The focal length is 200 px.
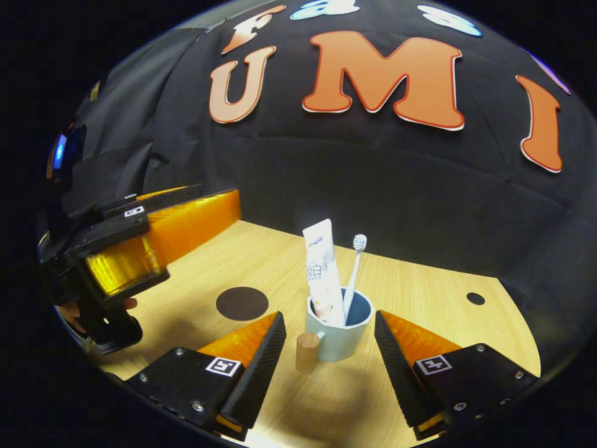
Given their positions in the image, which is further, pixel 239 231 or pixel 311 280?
pixel 239 231

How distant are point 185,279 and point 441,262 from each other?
2.000 ft

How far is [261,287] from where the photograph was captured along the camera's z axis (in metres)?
0.355

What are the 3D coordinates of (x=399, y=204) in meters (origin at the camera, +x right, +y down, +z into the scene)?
(0.225, -0.052, 0.404)

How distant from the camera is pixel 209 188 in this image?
2.238 feet

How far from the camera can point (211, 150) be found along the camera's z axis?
0.594 meters

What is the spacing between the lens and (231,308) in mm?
291

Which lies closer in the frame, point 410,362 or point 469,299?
point 410,362

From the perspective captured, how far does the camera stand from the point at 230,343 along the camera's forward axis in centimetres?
9.6

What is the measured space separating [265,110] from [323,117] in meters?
0.168

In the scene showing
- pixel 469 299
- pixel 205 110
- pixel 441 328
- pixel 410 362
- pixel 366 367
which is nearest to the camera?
pixel 410 362

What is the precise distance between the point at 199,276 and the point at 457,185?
585 millimetres

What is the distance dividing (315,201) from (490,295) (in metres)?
0.537

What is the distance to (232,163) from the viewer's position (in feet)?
1.892

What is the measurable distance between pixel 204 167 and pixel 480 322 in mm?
932

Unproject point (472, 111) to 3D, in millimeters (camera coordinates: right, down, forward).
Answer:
(332, -269, 216)

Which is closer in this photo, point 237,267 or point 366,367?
point 366,367

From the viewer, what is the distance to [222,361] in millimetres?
68

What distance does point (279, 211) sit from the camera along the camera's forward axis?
0.579 metres

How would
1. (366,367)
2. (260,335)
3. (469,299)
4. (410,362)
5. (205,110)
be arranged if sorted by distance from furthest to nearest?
(205,110), (469,299), (366,367), (260,335), (410,362)

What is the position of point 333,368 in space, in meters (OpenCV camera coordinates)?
(0.036, 0.207, 0.187)

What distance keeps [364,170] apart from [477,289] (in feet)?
1.436

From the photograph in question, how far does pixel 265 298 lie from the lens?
323 mm
